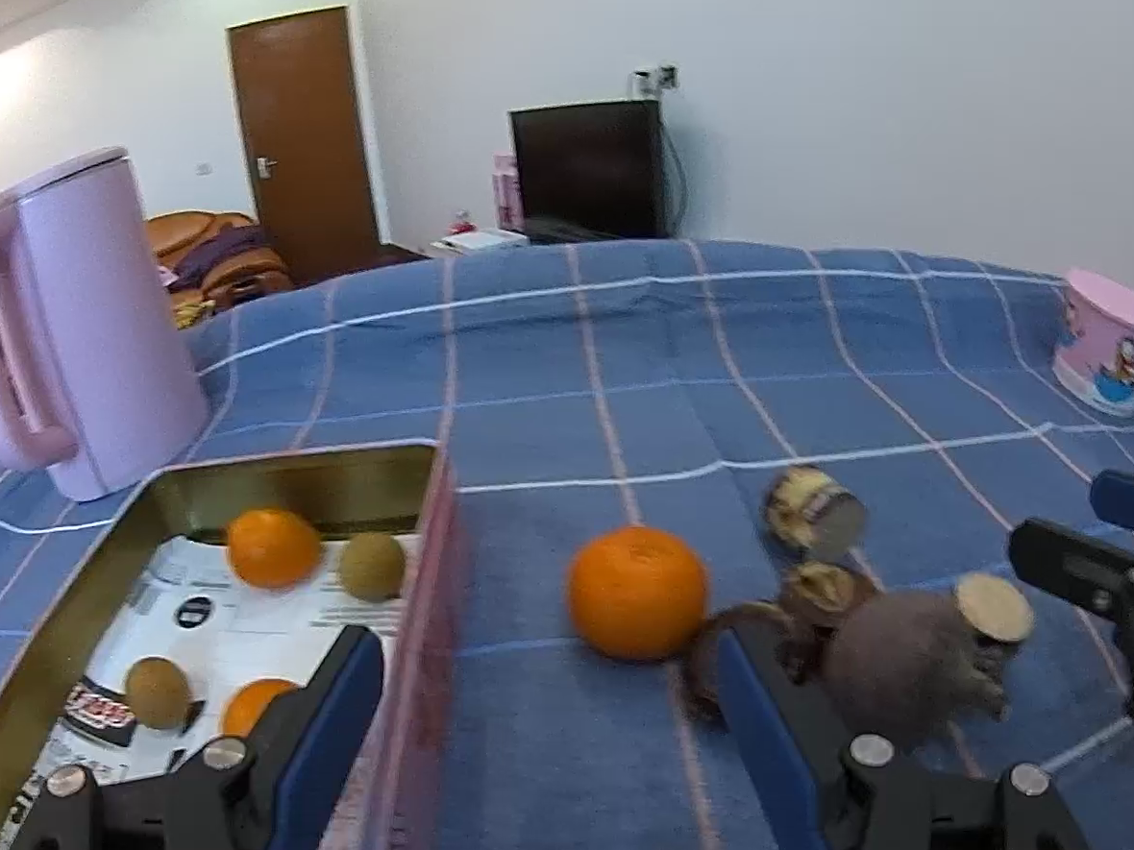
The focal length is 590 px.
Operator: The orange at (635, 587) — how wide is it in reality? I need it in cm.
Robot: 4.4 centimeters
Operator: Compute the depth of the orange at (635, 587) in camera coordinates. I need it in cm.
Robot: 17.3 centimeters
